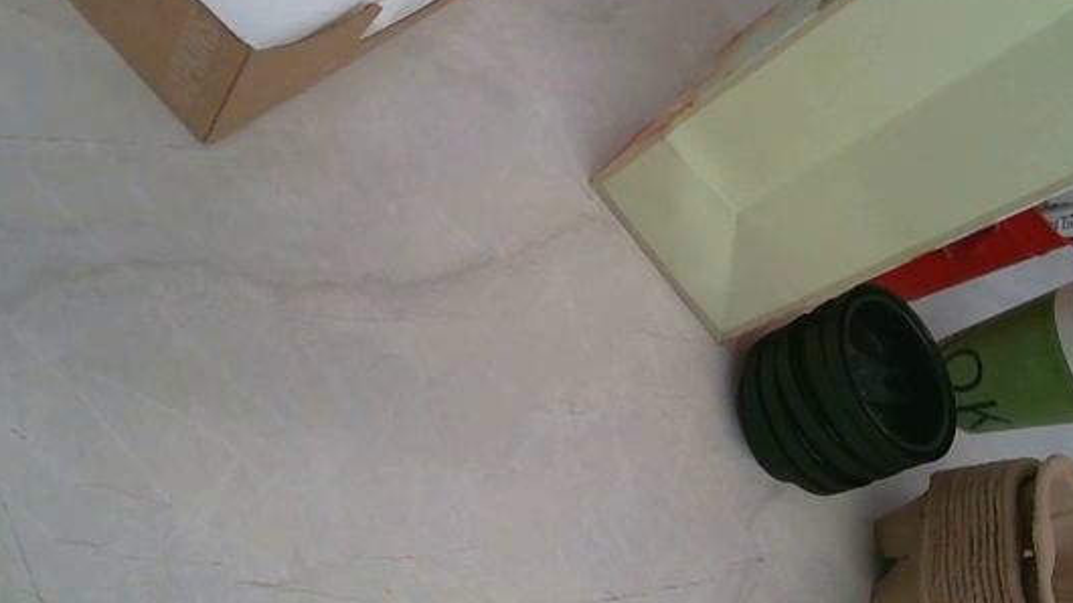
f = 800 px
how wide the black lids located at (849, 387) is? Reply in plain English.
It measures about 10.7cm.

Estimate the camera's range to the paper bag located at (910, 118). Reply in plain English.
About 29.7cm from the camera.

Estimate, in the real 3D scene, the distance from the pulp cup carrier located at (1001, 553) to the paper bag located at (910, 118). Reply in plain English.
The distance is about 20.5cm.

What is the distance between the camera and the black lids located at (849, 387)? Reply in plain English.
Roughly 35.3cm.

